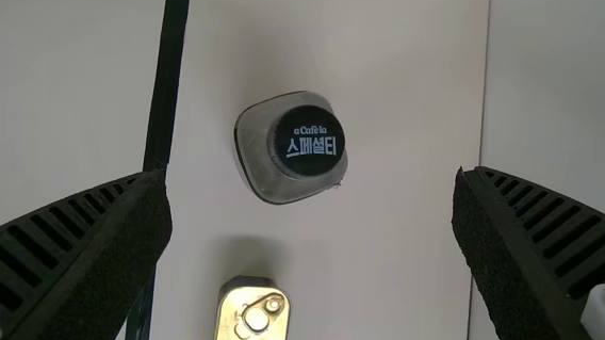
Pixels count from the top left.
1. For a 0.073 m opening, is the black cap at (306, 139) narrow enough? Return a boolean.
true
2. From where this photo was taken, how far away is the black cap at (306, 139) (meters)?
Looks like 0.217 m.
